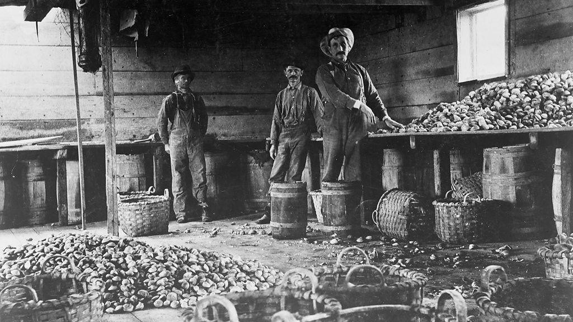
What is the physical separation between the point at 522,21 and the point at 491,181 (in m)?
2.19

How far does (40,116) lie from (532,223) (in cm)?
643

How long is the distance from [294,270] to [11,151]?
16.3 ft

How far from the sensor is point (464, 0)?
21.5 ft

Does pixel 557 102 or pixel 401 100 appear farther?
pixel 401 100

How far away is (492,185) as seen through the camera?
191 inches

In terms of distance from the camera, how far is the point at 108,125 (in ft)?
15.4

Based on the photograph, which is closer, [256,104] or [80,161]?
[80,161]

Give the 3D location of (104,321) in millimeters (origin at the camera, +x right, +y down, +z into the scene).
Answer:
(-1043, 921, 3023)

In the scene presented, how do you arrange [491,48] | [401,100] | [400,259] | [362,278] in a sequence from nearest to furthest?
[362,278] < [400,259] < [491,48] < [401,100]

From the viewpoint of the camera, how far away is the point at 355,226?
5.13 meters

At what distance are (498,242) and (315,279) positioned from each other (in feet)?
9.25

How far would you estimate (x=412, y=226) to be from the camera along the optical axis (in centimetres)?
497

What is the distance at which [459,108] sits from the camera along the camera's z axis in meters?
5.84

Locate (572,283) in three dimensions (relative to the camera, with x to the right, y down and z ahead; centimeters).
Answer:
(141, 60, 260)

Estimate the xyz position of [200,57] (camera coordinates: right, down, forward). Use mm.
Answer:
(-1391, -1670, 8492)

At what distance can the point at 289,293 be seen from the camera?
2.59 meters

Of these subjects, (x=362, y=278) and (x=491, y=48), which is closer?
(x=362, y=278)

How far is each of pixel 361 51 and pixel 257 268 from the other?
5159mm

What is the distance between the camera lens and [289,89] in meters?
6.25

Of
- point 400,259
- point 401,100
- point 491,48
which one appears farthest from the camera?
point 401,100

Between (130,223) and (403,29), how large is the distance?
182 inches

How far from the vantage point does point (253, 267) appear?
387cm
